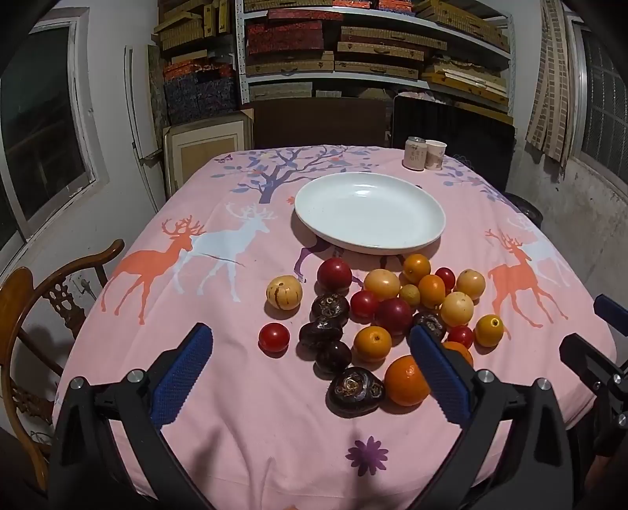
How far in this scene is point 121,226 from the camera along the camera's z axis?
1.095 metres

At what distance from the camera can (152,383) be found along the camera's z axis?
2.36 inches

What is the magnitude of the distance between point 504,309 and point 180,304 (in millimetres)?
421

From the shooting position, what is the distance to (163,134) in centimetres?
126.9

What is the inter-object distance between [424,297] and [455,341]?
0.066m

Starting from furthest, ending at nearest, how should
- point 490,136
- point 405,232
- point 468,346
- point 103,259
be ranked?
point 490,136, point 103,259, point 405,232, point 468,346

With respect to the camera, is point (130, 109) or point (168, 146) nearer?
point (130, 109)

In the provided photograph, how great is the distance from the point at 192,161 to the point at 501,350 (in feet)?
5.570

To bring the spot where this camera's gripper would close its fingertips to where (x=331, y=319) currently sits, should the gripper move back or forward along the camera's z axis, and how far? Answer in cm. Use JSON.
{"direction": "forward", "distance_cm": 9.5}

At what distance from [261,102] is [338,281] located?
4.668 feet

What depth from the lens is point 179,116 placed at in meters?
1.318

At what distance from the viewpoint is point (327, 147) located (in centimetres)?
73.9

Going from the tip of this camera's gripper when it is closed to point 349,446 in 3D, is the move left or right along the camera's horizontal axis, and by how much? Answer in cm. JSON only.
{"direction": "right", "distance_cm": 3.1}

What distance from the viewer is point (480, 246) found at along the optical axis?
1.114 ft

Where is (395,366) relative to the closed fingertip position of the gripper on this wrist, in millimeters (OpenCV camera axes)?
(69, 53, 43)

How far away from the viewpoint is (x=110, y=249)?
511 millimetres

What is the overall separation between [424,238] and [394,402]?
0.252 meters

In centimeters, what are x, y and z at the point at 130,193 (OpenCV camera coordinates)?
(-110.5, -39.7, 114.1)

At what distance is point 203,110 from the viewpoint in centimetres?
130.5

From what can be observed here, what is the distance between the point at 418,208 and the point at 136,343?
0.490 m

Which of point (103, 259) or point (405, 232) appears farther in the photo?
point (103, 259)

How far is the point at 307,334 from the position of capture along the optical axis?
21.1 cm

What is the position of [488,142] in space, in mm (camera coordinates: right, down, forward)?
(1235, -809, 1191)

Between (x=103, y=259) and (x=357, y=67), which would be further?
(x=357, y=67)

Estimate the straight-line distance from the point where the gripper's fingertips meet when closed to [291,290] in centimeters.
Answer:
12.1

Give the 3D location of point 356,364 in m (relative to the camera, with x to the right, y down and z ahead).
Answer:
(0.044, 0.101, 0.213)

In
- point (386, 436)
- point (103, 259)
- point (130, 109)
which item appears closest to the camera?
point (386, 436)
